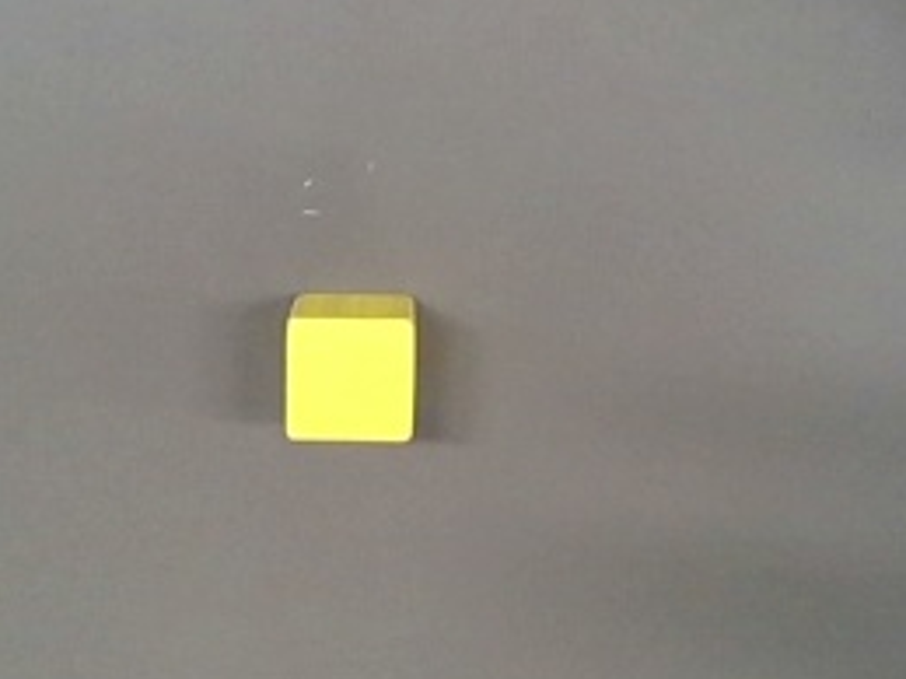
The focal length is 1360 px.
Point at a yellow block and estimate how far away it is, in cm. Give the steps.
Pixel: (355, 344)
Opposite edges: (288, 369), (414, 369)
Size in pixels = 414 - 288 = 126 px
Physical size ~ 4.8 cm
Distance from the camera = focal length * physical size / size in pixels = 1360 * 4.8 / 126 = 51.8 cm
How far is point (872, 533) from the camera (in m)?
0.581
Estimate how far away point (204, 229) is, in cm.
56.9
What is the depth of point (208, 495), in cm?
58.8
